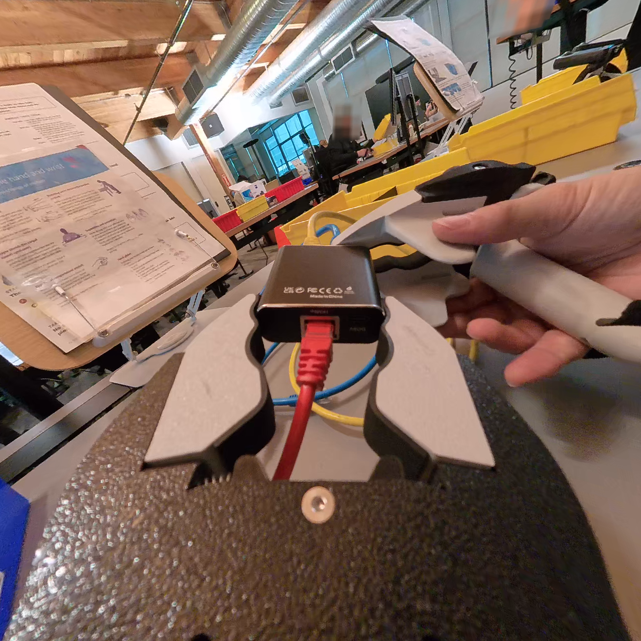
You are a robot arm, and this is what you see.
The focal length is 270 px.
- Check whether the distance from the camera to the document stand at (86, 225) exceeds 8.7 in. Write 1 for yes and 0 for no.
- 1
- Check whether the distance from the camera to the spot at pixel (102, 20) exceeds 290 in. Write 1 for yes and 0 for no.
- 0
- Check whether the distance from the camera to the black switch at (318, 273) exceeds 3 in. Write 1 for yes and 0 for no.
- 1
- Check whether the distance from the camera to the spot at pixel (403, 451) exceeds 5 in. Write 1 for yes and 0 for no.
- 0
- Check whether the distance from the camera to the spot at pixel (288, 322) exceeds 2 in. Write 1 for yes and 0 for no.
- 1
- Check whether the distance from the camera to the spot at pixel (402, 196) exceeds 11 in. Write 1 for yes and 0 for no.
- 0
